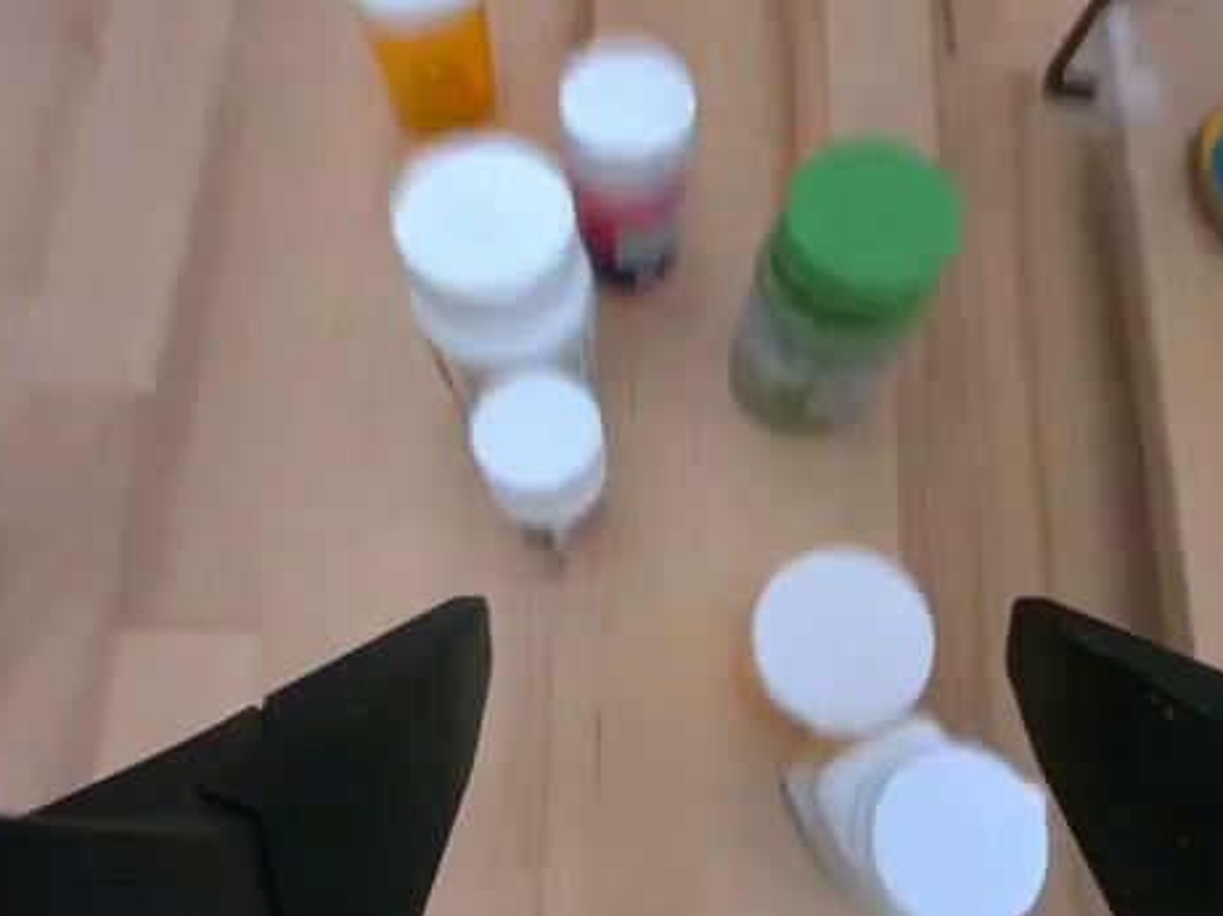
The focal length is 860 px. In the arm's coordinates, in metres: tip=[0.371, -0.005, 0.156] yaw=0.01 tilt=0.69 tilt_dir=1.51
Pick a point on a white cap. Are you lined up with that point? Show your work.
White cap: at (840, 626)
Where the gripper would land if lowered vertically: (683, 714)
Offset right in the picture ≈ 0.034 m
Offset up in the picture ≈ 0.017 m
Picture right, in the arm's axes = (cos(yaw), sin(yaw)) = (cos(0.01), sin(0.01)) = (1.000, 0.010)
Picture up, in the arm's axes = (-sin(yaw), cos(yaw)) = (-0.010, 1.000)
Move = offset right · picture right + offset up · picture up = 0.034 · (1.000, 0.010) + 0.017 · (-0.010, 1.000) = (0.034, 0.017) m
Target = tip + move = (0.371, -0.005) + (0.034, 0.017) = (0.405, 0.012) m
Length of the move = √(0.034² + 0.017²) = 0.038 m
Lined up (within 0.02 m)? 0.038 ≥ 0.02, so no
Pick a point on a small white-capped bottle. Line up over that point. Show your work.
Small white-capped bottle: at (536, 427)
Where the gripper would land if lowered vertically: (683, 714)
Offset right in the picture ≈ -0.041 m
Offset up in the picture ≈ 0.064 m
Picture right, in the arm's axes = (cos(yaw), sin(yaw)) = (cos(0.01), sin(0.01)) = (1.000, 0.010)
Picture up, in the arm's axes = (-sin(yaw), cos(yaw)) = (-0.010, 1.000)
Move = offset right · picture right + offset up · picture up = -0.041 · (1.000, 0.010) + 0.064 · (-0.010, 1.000) = (-0.042, 0.064) m
Target = tip + move = (0.371, -0.005) + (-0.042, 0.064) = (0.329, 0.059) m
Length of the move = √((-0.042)² + 0.064²) = 0.077 m
Lined up before moving (within 0.02 m)? 0.077 ≥ 0.02, so no
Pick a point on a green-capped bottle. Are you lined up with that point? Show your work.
Green-capped bottle: at (864, 239)
Where the gripper would land if lowered vertically: (683, 714)
Offset right in the picture ≈ 0.037 m
Offset up in the picture ≈ 0.105 m
Picture right, in the arm's axes = (cos(yaw), sin(yaw)) = (cos(0.01), sin(0.01)) = (1.000, 0.010)
Picture up, in the arm's axes = (-sin(yaw), cos(yaw)) = (-0.010, 1.000)
Move = offset right · picture right + offset up · picture up = 0.037 · (1.000, 0.010) + 0.105 · (-0.010, 1.000) = (0.036, 0.105) m
Target = tip + move = (0.371, -0.005) + (0.036, 0.105) = (0.407, 0.100) m
Length of the move = √(0.036² + 0.105²) = 0.111 m
Lined up (within 0.02 m)? 0.111 ≥ 0.02, so no
